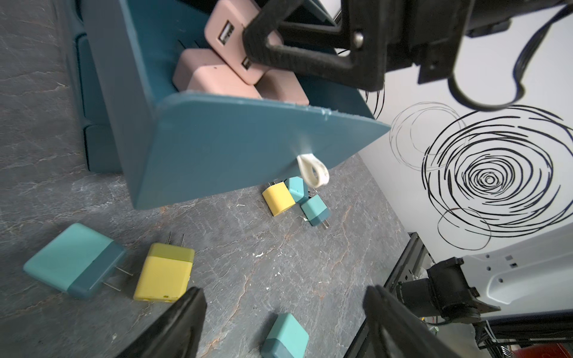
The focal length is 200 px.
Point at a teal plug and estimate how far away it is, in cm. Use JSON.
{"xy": [74, 260], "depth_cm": 15.5}
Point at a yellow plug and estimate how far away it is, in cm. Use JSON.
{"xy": [164, 272], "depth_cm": 18.6}
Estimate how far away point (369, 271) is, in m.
0.424
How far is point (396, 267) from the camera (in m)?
0.496
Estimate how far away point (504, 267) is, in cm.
29.6
